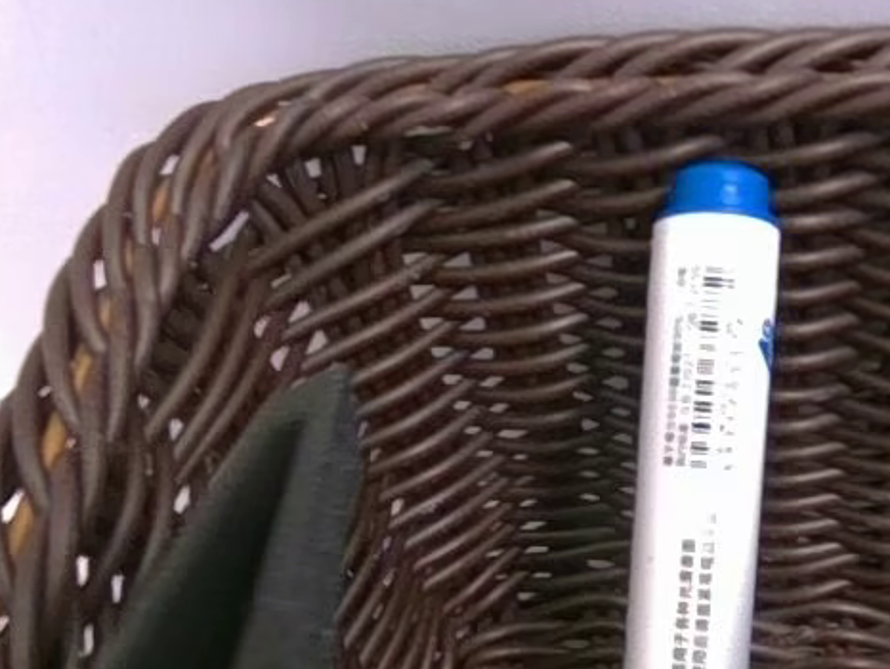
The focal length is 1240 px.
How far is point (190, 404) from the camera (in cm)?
15.6
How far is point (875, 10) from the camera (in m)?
0.165
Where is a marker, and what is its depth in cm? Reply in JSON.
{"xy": [719, 243], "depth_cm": 15.3}
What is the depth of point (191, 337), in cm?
15.7
